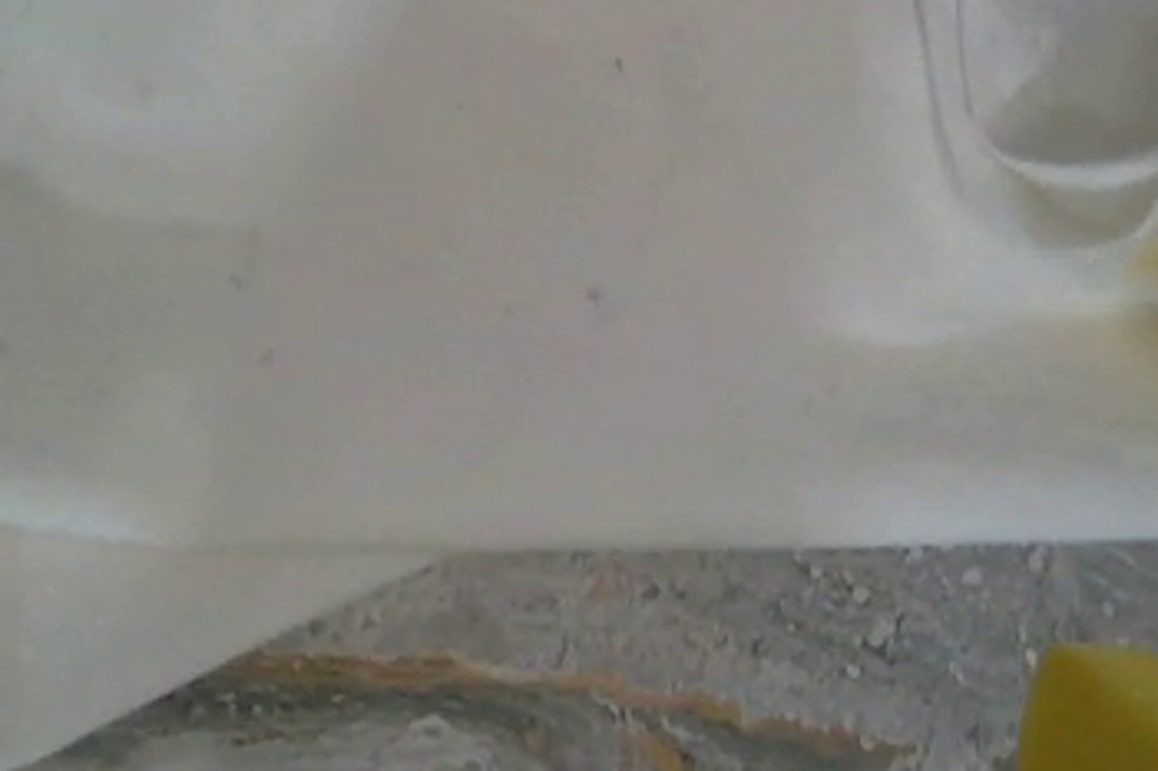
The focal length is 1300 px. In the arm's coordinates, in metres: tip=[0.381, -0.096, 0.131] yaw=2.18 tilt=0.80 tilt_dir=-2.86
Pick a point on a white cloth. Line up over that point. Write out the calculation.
White cloth: at (580, 11)
Where the gripper would land: (237, 674)
Offset right in the picture: about 0.057 m
Offset up in the picture: about 0.117 m
Picture right, in the arm's axes = (cos(yaw), sin(yaw)) = (cos(2.18), sin(2.18)) = (-0.572, 0.820)
Picture up, in the arm's axes = (-sin(yaw), cos(yaw)) = (-0.820, -0.572)
Move = offset right * picture right + offset up * picture up = 0.057 * (-0.572, 0.820) + 0.117 * (-0.820, -0.572) = (-0.129, -0.020) m
New position = tip + move = (0.381, -0.096) + (-0.129, -0.020) = (0.252, -0.116) m
Length of the move = sqrt((-0.129)^2 + (-0.020)^2) = 0.131 m
Lined up before moving (within 0.02 m)? 0.131 >= 0.02, so no
